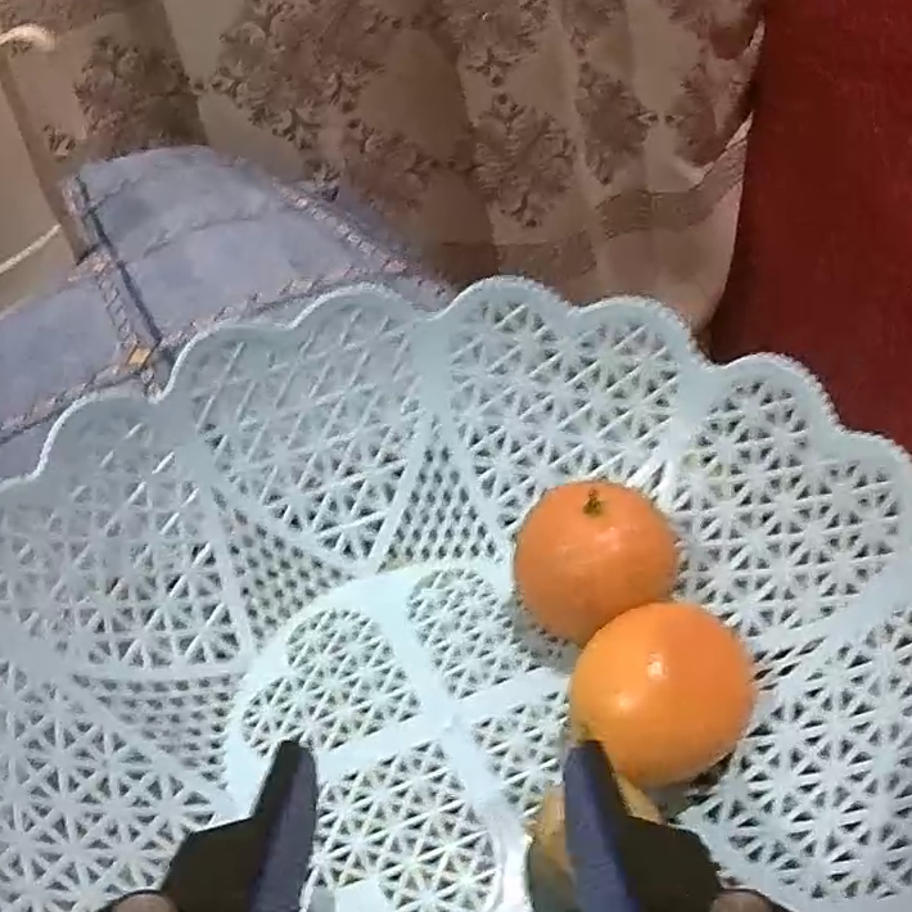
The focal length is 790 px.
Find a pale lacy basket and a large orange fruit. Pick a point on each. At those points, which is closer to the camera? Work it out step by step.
Pale lacy basket: at (231, 563), depth: about 20.7 cm
Large orange fruit: at (595, 551), depth: about 17.1 cm
Depths: 17.1 < 20.7
Closer to the camera: large orange fruit
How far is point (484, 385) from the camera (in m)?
0.219
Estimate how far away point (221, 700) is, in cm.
18.9
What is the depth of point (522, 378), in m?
0.216
